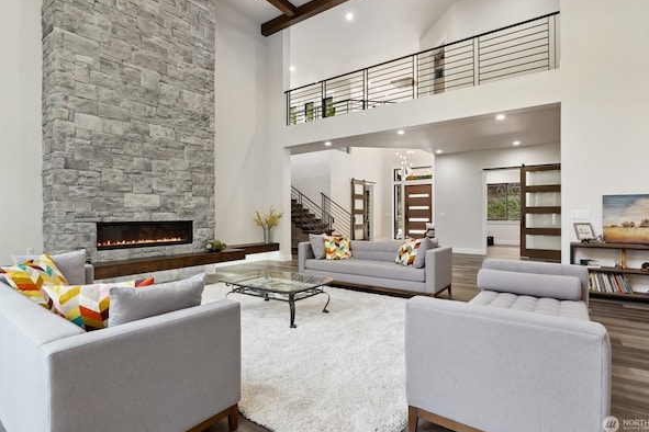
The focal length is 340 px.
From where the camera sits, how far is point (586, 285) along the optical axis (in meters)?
2.86

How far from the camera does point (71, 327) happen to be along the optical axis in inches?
53.6

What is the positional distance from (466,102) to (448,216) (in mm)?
4205

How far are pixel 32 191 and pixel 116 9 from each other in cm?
298

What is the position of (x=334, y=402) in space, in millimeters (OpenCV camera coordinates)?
(61, 1105, 2009)

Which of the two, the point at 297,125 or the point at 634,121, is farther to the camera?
the point at 297,125

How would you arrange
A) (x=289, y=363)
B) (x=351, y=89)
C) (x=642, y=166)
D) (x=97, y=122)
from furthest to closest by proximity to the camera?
(x=351, y=89), (x=97, y=122), (x=642, y=166), (x=289, y=363)

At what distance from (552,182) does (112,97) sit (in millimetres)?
8909

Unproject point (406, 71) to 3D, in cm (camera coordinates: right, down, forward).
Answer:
(248, -434, 997)

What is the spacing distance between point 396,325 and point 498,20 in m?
6.43

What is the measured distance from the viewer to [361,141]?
24.6 feet

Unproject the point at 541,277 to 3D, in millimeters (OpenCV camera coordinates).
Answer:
(1832, 520, 2796)

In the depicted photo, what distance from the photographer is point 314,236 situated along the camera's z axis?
5485 millimetres

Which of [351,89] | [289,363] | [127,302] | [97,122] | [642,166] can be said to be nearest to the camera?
[127,302]

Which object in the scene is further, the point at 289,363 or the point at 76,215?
the point at 76,215

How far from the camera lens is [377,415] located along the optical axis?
1.88m

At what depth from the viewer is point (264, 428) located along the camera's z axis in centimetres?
182

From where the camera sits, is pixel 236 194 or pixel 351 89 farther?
pixel 351 89

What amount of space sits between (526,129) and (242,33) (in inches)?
256

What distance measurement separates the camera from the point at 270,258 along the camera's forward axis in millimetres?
8118

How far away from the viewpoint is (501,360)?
4.78 ft

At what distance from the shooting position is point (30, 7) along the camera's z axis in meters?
4.82

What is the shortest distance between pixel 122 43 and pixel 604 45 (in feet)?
22.7
